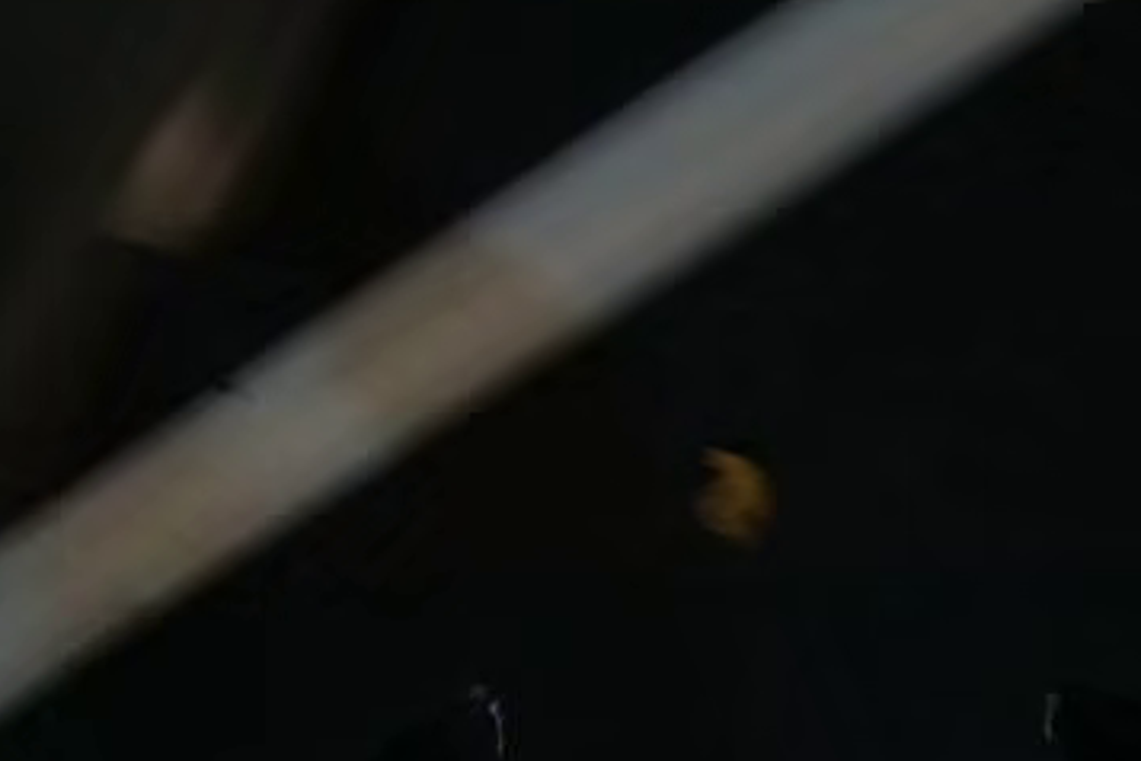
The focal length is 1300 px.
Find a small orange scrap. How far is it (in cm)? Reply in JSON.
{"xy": [736, 490], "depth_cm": 45.2}
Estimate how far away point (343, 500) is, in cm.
43.9
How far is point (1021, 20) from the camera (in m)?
0.417
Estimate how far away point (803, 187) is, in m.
0.425
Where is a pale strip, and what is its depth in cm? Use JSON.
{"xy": [580, 282], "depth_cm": 42.5}
